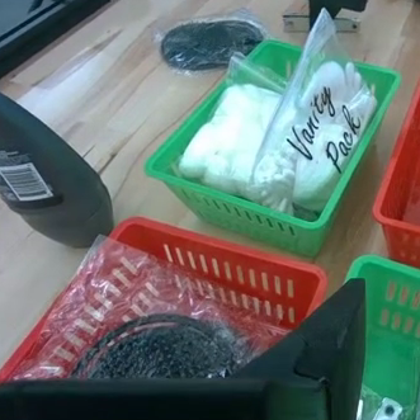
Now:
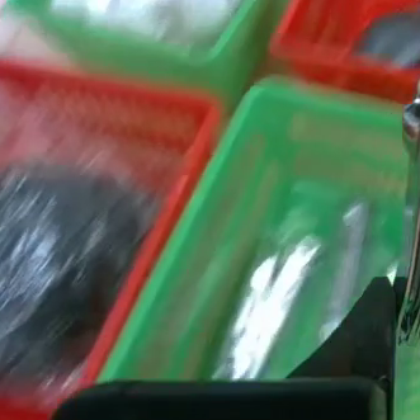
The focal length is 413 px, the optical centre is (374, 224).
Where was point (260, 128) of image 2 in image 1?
hidden
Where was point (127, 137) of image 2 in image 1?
[233, 285]
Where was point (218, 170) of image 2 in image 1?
hidden
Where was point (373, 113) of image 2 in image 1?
out of view
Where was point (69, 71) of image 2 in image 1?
[196, 233]
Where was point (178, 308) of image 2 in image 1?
out of view
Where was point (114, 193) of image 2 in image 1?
[220, 341]
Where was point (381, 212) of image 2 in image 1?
out of view
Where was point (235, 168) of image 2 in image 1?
hidden
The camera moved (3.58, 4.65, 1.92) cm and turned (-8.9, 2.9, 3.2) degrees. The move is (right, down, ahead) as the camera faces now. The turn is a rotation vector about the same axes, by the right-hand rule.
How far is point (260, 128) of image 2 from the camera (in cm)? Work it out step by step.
In image 1: hidden, so can't triangulate
Depth: about 19.2 cm
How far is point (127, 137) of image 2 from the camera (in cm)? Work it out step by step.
In image 1: (233, 285)
Lens distortion: small
Corrected for the turn = (233, 285) rotated by (8.9, -2.9, -3.2) degrees = (213, 229)
Disparity in y = 229 - 137 = 92 px
Pixels from centre = 229 - 224 = 5 px
Depth = (focal length * move down - pixels from centre * move ahead) / disparity = (413 * 4.65 - 5 * 1.92) / 92 = (1920.45 - 9.6) / 92 = 1910.85 / 92 = 20.8 cm
